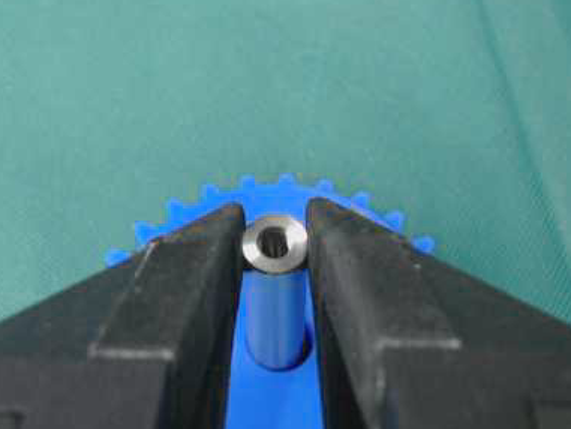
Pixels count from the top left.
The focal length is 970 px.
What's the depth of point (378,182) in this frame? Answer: 25.1 centimeters
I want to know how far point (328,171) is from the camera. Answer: 25.3 centimeters
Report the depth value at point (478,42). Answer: 26.9 centimeters
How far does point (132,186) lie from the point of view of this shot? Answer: 25.3 centimeters
